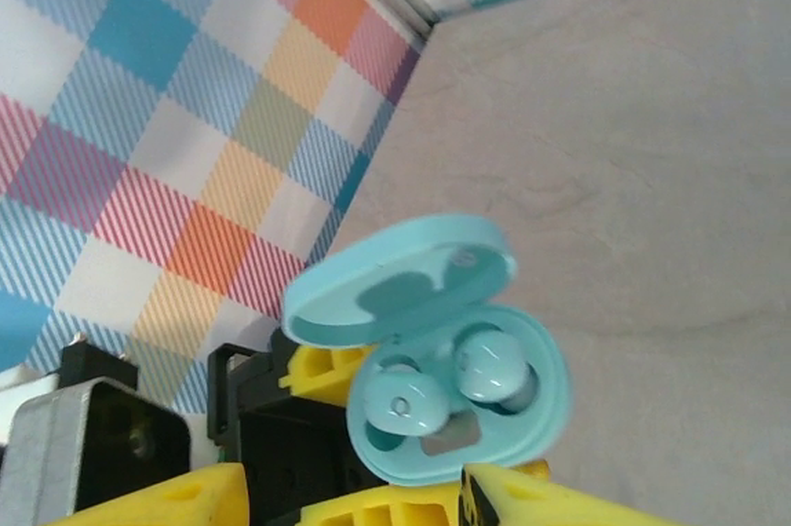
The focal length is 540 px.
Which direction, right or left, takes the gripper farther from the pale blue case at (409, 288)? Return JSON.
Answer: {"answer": "left"}
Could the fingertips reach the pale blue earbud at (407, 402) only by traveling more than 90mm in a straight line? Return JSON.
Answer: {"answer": false}
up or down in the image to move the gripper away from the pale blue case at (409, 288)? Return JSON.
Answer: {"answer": "down"}
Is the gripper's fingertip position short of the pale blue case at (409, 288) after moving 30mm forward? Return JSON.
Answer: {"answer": true}
